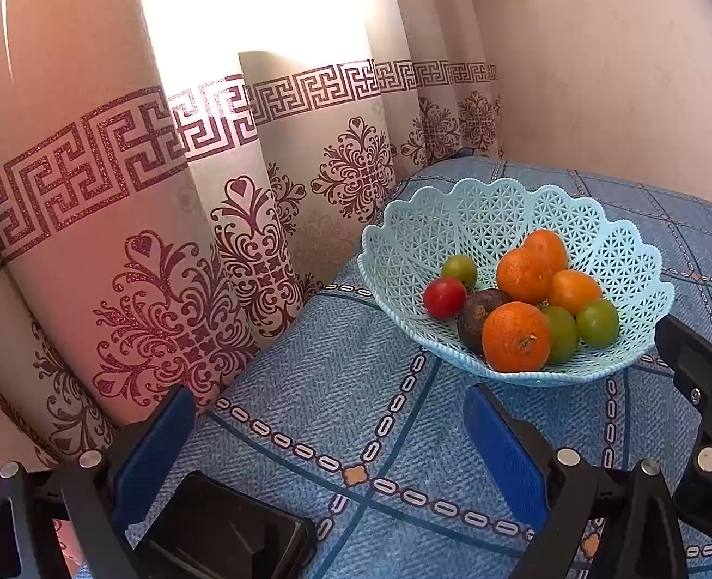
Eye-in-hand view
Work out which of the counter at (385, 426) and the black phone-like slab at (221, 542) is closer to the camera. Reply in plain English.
Of the counter at (385, 426) and the black phone-like slab at (221, 542), the one in front from the camera's view is the black phone-like slab.
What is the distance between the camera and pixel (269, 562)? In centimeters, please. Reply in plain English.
Pixel (269, 562) appears at a camera distance of 10.7 centimeters.
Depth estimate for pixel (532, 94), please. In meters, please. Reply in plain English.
The distance between the lens and pixel (532, 94) is 0.857 meters.
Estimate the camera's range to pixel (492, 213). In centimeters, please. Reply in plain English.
The distance between the lens and pixel (492, 213) is 28.0 centimeters.
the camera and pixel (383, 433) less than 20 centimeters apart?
yes
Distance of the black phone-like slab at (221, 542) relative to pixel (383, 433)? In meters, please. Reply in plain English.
Taking depth into account, pixel (383, 433) and the black phone-like slab at (221, 542) are 0.101 meters apart.
